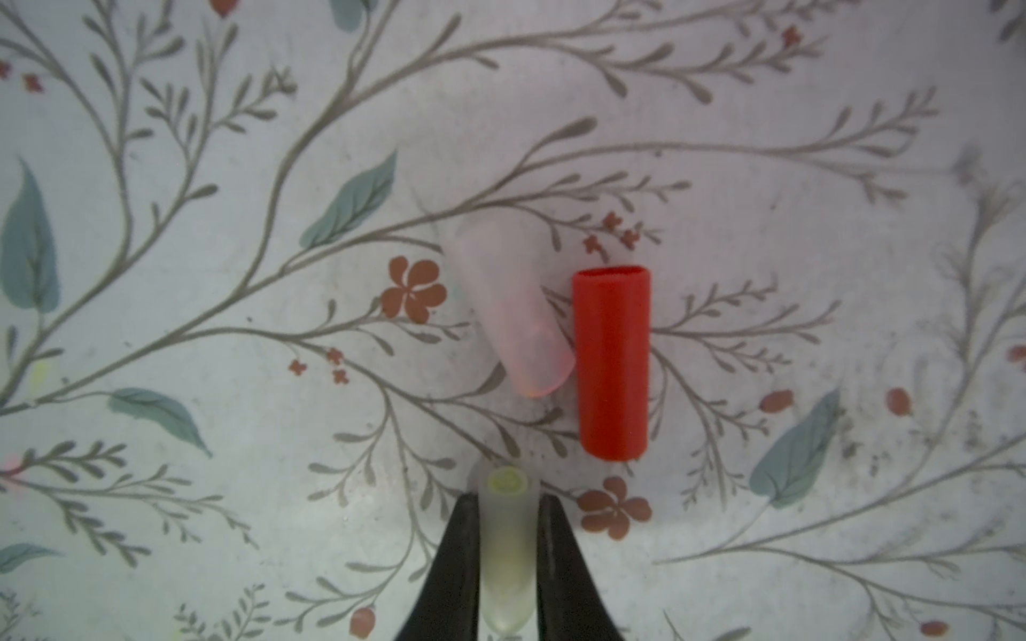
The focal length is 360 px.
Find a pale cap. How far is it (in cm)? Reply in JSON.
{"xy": [506, 559], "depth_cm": 7.3}
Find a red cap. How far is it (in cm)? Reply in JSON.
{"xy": [610, 361], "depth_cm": 7.4}
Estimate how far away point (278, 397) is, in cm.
9.2
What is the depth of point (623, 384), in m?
0.075
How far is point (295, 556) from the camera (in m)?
0.101
